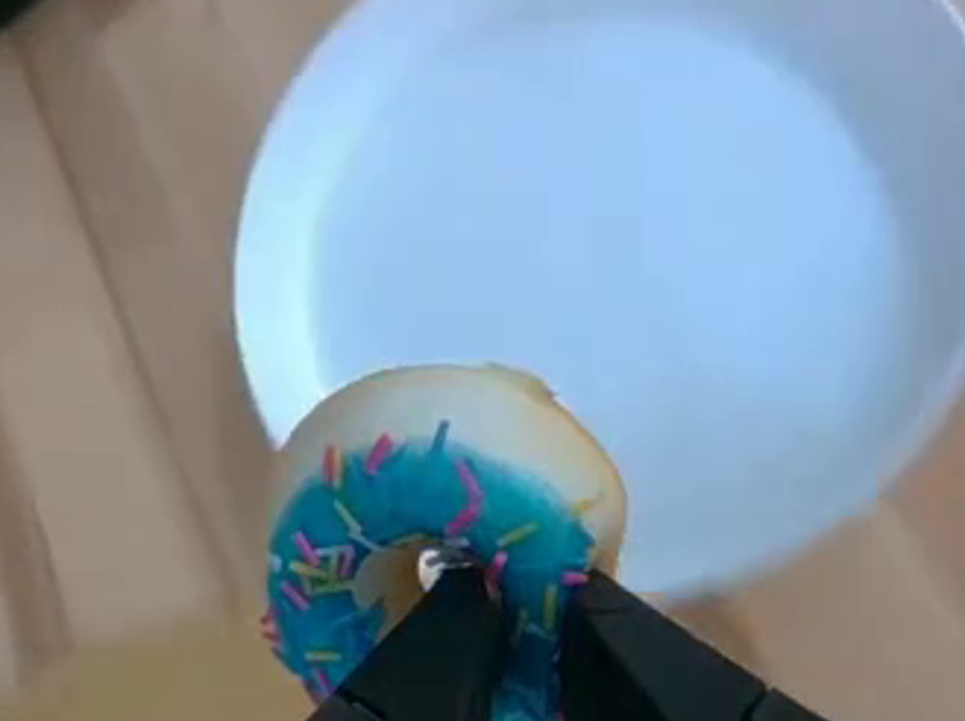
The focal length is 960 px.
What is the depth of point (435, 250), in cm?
27.5
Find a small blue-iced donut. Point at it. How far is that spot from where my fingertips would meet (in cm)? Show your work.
Where the fingertips would meet: pixel (543, 622), depth: about 10.9 cm
Small blue-iced donut: pixel (438, 458), depth: about 10.0 cm
Forward = object depth - fingertip depth = 10.0 - 10.9 = -0.9 cm
Right of the fingertips: about -1.2 cm
Down from the fingertips: about -1.9 cm
Distance = sqrt(forward^2 + right^2 + down^2) = sqrt((-0.9)^2 + (-1.2)^2 + (-1.9)^2) = 2.4 cm
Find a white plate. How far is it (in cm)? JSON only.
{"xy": [635, 165], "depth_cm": 26.0}
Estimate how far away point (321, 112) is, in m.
0.28
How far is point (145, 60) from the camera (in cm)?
33.3
